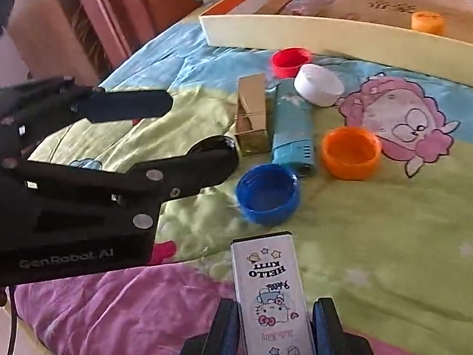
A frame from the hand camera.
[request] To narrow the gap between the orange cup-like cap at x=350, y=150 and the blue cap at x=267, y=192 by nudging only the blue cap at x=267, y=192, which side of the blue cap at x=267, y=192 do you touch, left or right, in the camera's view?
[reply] left
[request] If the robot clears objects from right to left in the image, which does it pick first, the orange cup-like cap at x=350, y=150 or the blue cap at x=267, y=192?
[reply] the orange cup-like cap
